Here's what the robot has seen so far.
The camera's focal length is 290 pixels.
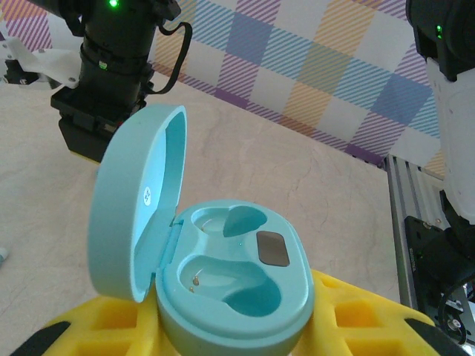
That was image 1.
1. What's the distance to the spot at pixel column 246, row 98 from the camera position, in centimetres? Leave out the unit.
71.7
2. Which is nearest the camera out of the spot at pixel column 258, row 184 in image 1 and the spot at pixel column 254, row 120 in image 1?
spot at pixel column 258, row 184 in image 1
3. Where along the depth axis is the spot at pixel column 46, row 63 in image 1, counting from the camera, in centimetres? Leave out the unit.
28.0
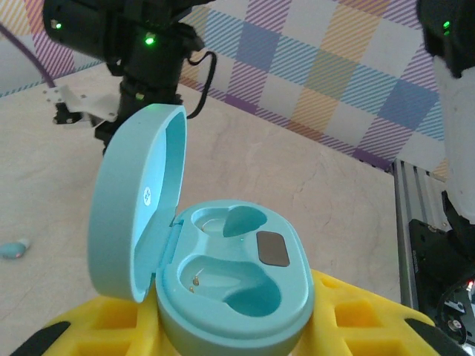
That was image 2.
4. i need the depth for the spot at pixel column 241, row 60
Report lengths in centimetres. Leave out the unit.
69.3
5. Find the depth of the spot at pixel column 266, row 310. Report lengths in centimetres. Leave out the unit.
7.0
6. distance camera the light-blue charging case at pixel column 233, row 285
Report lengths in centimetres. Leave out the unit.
7.2
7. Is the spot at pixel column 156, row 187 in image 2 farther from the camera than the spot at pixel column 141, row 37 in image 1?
no
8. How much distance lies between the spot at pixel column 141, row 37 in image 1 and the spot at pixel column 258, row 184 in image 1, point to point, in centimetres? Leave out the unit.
28.7
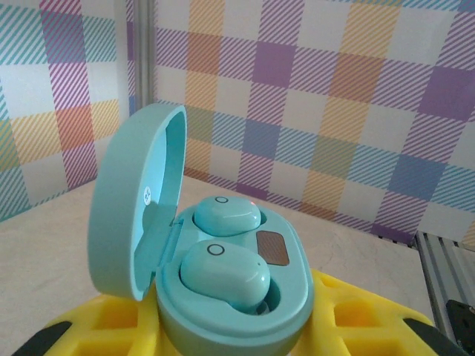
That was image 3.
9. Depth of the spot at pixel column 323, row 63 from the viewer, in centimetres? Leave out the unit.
61.0
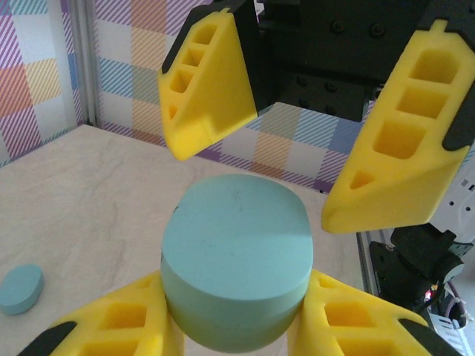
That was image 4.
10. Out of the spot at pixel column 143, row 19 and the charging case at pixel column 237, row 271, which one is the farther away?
spot at pixel column 143, row 19
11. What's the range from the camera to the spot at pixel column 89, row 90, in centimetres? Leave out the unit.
76.2
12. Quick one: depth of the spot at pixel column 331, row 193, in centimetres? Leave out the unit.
8.4
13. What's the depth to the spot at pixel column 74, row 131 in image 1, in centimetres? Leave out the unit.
29.3
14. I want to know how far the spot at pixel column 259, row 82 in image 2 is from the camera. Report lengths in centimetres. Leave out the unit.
70.6
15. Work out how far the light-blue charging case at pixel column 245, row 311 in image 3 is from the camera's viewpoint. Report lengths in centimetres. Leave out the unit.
6.0
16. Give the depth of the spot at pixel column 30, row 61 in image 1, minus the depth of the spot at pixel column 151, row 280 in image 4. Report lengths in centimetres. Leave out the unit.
19.7
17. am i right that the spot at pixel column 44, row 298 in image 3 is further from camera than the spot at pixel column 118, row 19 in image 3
no
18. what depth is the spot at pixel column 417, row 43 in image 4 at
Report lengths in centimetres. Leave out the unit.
8.4
